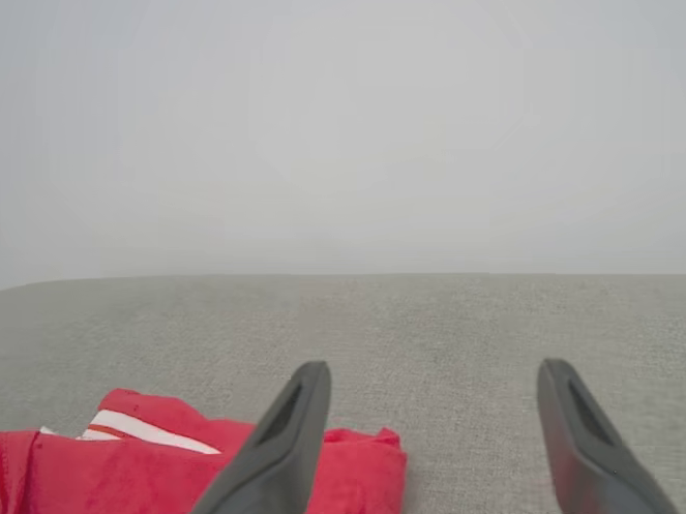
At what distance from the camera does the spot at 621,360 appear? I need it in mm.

The spot at 621,360 appears at a camera distance of 314 mm.

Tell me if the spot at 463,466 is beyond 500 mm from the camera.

no

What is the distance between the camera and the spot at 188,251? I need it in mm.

The spot at 188,251 has a depth from the camera of 806 mm.

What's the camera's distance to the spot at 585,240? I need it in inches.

The range from the camera to the spot at 585,240 is 23.6 in.

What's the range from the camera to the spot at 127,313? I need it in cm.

The distance from the camera to the spot at 127,313 is 52.6 cm.

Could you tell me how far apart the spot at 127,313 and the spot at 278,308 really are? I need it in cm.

The actual distance between the spot at 127,313 and the spot at 278,308 is close to 16.0 cm.

